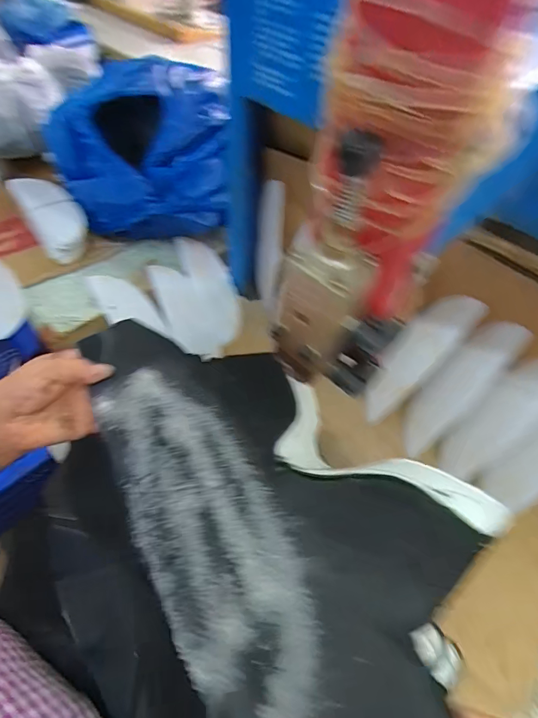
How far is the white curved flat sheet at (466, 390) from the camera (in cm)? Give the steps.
Edges: (522, 326), (404, 451)
Physical size: about 21.1 cm
Size in pixels = sqrt((522 - 404)^2 + (451 - 326)^2) = 172 px
Focal length: about 410 px
Depth = focal length * physical size / size in pixels = 410 * 21.1 / 172 = 50.3 cm
